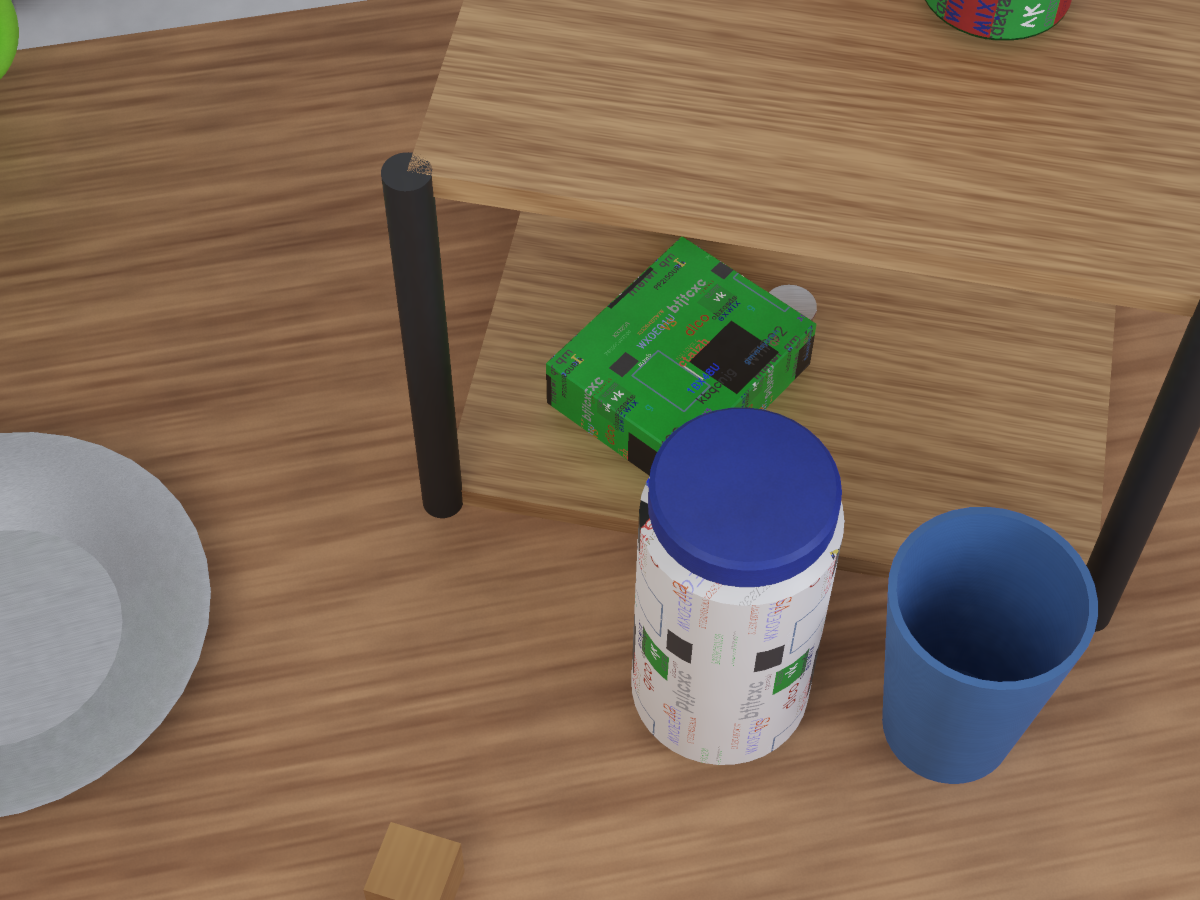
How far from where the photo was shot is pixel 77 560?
0.798m

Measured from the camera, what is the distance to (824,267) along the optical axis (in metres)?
0.875

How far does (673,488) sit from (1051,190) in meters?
0.157

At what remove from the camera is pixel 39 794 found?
72.7cm

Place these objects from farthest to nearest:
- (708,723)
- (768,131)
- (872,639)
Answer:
(872,639)
(708,723)
(768,131)

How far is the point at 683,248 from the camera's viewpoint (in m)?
0.842

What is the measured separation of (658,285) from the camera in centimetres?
83.1

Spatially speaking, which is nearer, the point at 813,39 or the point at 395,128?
the point at 813,39

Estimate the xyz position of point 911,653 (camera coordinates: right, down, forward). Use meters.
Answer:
(0.106, 0.069, 0.674)

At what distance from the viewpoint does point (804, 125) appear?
26.07 inches

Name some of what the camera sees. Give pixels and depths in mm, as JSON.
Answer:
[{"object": "box", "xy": [677, 353], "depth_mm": 812}]

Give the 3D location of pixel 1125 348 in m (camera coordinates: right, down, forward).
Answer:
(0.229, -0.044, 0.865)

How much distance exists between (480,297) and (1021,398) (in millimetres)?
238

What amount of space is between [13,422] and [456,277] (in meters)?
0.200

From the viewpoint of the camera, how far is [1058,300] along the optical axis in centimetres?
86.6

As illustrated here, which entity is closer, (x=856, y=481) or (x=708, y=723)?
(x=708, y=723)

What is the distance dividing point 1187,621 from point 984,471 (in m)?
0.100

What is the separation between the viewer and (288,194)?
35.83 inches
